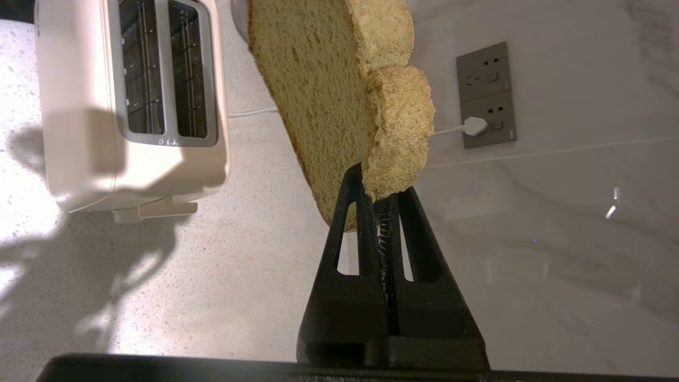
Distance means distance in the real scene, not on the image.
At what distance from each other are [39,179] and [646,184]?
744 millimetres

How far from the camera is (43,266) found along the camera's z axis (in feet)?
1.173

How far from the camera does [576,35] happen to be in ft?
1.683

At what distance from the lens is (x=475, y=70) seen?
23.63 inches

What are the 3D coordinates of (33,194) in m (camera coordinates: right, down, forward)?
(-0.321, 0.004, 0.355)

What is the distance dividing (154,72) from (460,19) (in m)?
0.540

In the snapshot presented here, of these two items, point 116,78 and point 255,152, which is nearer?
point 116,78

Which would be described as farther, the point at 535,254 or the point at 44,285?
the point at 535,254

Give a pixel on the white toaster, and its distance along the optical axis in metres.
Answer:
[133, 101], 0.282 metres

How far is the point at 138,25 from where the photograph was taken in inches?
11.42

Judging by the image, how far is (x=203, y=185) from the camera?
1.104 ft

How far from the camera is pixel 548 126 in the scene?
532mm

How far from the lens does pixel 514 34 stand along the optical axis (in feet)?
1.849

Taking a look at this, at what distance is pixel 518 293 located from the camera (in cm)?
55.5

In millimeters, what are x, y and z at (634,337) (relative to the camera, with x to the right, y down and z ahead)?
(404, 200, 461)

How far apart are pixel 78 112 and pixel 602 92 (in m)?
0.640

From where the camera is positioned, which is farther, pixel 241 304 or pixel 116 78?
pixel 241 304

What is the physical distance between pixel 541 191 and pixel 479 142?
12.9 cm

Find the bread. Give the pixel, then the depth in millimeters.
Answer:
[340,90], 117 millimeters
